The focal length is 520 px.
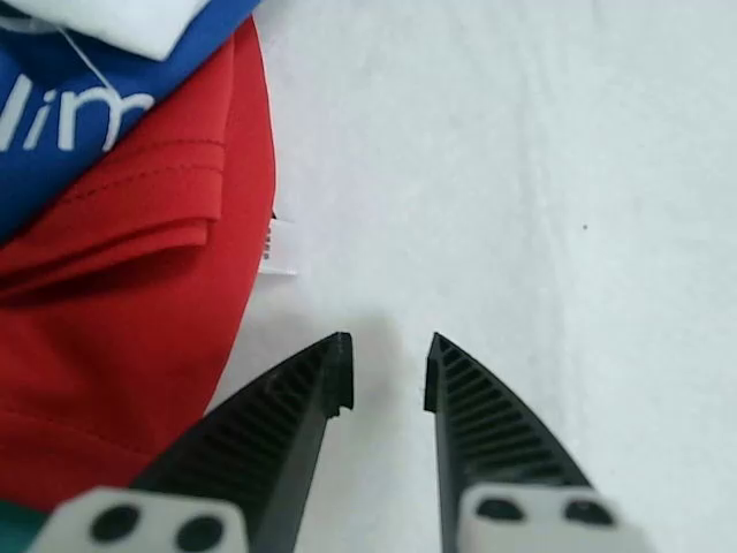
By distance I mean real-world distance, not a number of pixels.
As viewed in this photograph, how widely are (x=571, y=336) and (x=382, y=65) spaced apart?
0.089 m

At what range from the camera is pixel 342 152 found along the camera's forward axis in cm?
14.0

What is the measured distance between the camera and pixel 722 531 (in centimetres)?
13.9

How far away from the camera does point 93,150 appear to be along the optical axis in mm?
107

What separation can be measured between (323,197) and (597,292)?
0.255 feet

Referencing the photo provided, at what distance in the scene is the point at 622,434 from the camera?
13.9 cm

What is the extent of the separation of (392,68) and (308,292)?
6.4 centimetres

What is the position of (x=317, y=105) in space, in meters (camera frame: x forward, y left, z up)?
(0.141, 0.012, 0.044)

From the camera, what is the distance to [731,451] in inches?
5.53

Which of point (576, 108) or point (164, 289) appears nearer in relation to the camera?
point (164, 289)

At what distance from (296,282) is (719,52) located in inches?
5.33

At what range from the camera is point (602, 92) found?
147 millimetres

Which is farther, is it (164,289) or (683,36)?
(683,36)

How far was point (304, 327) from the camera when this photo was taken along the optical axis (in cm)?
14.1

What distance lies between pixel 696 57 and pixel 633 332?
8.1 cm

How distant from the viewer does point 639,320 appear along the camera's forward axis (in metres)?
0.141

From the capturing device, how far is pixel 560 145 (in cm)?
14.5

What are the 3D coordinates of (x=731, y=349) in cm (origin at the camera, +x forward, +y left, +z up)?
(14.2, -10.0, -2.2)

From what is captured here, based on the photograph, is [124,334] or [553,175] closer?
[124,334]

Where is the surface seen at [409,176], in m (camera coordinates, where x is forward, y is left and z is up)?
(0.143, -0.013, 0.025)

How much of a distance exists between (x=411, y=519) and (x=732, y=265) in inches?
4.35
